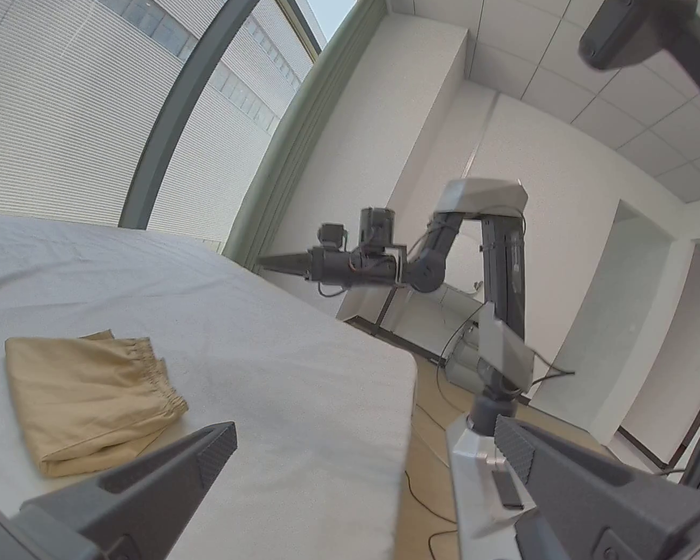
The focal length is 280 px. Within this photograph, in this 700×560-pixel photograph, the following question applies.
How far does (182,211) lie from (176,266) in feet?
2.32

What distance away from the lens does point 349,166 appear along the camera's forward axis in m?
2.11

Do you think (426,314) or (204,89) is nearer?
(204,89)

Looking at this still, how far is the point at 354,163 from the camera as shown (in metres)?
2.10

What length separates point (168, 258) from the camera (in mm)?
1031

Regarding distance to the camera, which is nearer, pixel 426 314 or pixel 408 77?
pixel 408 77

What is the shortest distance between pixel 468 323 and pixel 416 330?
540 mm

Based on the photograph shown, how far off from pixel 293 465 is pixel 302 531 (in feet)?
0.39

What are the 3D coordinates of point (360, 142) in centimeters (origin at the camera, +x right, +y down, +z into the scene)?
(8.1, -109.7, 208.3)

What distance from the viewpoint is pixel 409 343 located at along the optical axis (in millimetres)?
2820

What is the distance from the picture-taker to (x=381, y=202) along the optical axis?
2.07 meters

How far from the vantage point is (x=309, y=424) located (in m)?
0.51

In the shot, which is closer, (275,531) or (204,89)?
(275,531)

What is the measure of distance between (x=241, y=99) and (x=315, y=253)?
1677mm

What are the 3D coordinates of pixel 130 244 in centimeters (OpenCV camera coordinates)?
(-89.5, -14.6, 95.6)

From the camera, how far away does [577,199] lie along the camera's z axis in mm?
2365

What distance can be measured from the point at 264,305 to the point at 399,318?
201.3 cm

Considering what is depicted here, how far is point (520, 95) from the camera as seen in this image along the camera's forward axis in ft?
7.78

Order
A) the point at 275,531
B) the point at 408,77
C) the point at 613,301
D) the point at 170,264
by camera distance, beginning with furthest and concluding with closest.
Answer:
the point at 613,301 > the point at 408,77 > the point at 170,264 > the point at 275,531

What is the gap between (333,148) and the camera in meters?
2.12

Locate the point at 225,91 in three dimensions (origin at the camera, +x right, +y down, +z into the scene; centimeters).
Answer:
(-73.2, -109.6, 135.4)

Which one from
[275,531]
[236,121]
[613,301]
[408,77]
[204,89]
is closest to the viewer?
[275,531]

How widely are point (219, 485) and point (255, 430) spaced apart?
0.14 meters
